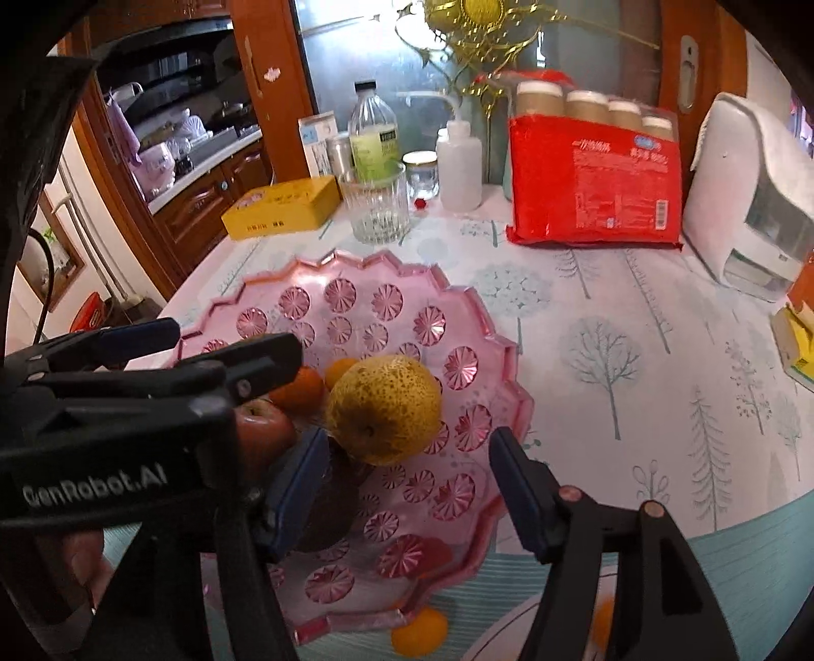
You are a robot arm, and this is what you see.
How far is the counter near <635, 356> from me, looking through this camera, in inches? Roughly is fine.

9 inches

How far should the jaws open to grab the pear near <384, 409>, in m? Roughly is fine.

0.07 meters

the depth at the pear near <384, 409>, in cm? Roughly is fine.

16 centimeters

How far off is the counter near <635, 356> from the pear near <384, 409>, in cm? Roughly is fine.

24 centimeters

